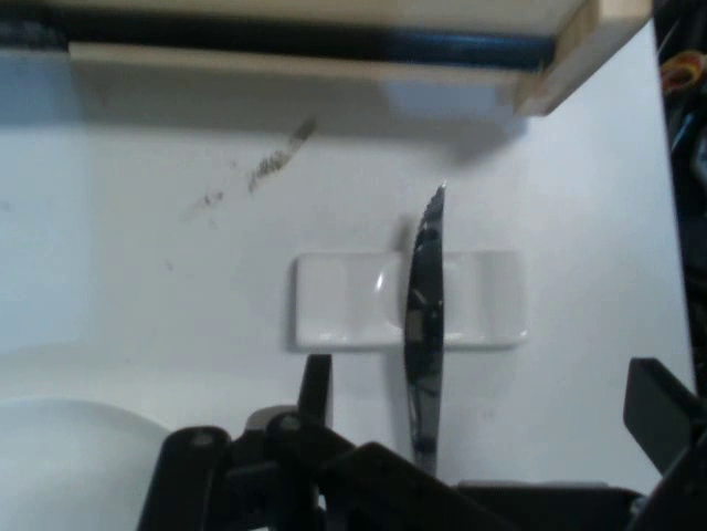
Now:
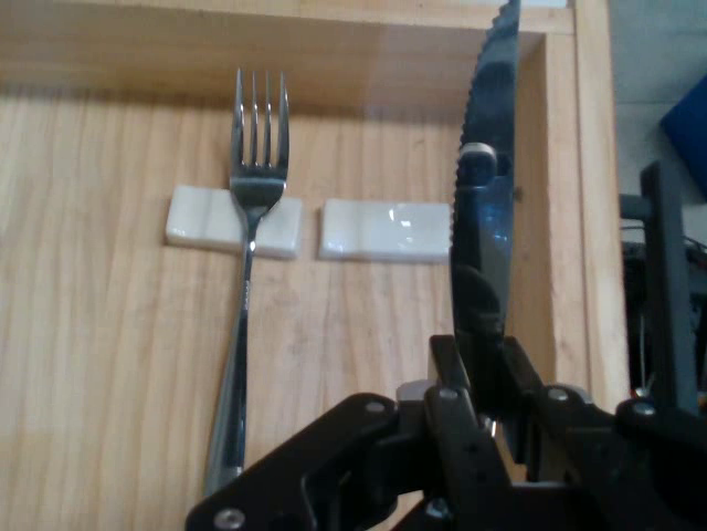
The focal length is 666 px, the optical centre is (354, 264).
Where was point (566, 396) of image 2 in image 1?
on the gripper
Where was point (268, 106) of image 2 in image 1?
out of view
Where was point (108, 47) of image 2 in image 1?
out of view
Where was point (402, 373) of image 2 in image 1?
out of view
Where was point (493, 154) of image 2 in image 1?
moved
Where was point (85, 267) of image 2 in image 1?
out of view
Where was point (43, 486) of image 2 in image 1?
out of view
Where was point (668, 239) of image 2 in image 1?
out of view
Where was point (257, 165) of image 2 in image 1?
out of view
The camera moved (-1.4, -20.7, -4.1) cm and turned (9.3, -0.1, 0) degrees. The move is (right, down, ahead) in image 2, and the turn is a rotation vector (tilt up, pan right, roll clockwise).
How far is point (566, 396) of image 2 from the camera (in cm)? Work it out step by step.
Same point in image 1: it moves with the camera, so can't triangulate
Estimated depth ≈ 13.8 cm
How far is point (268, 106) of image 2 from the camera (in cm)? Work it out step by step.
Same point in image 1: out of view, so can't triangulate
Estimated depth ≈ 38.8 cm
